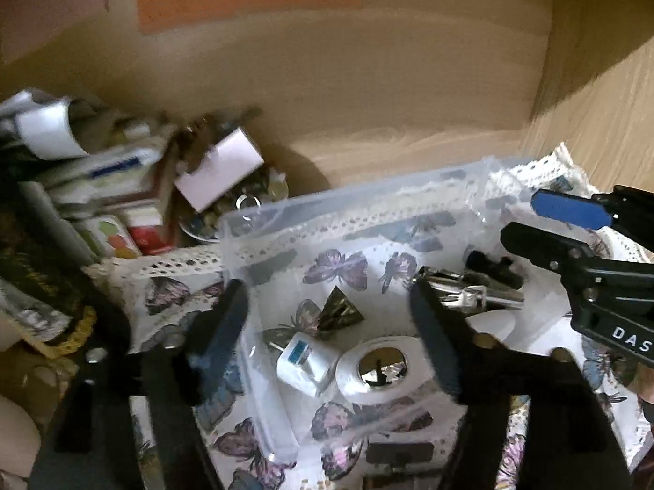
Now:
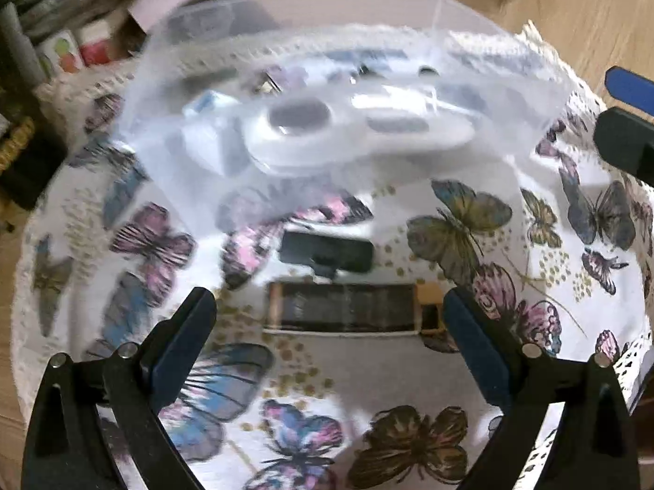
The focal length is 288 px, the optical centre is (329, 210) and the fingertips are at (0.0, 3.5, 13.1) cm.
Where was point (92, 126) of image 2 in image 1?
[154, 305]
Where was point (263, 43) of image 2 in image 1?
[320, 223]
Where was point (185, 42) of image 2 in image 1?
[247, 235]
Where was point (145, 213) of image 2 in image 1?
[245, 425]
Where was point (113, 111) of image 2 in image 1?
[176, 298]
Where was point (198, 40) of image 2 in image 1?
[258, 230]
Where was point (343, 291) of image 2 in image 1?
[413, 478]
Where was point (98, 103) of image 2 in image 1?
[157, 283]
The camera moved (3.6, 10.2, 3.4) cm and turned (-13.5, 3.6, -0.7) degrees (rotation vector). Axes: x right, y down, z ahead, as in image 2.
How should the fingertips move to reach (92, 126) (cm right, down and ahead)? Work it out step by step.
Same point in image 1: (154, 305)
Lens distortion: too large to triangulate
Depth by eye ≈ 17.2 cm
Right of the camera ≈ -19.9 cm
Down from the camera ≈ -7.1 cm
Offset = (right, down, depth) - fingertips = (-19.9, -7.1, 17.2) - (0.0, 3.5, 13.1) = (-19.9, -10.6, 4.1) cm
Would closing now pinch that exact spot? no
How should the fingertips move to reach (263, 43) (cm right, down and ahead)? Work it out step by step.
Same point in image 1: (320, 223)
Lens distortion: too large to triangulate
Depth by eye ≈ 22.7 cm
Right of the camera ≈ -6.0 cm
Down from the camera ≈ -15.3 cm
Offset = (right, down, depth) - fingertips = (-6.0, -15.3, 22.7) - (0.0, 3.5, 13.1) = (-6.0, -18.8, 9.6) cm
Would closing now pinch that exact spot? no
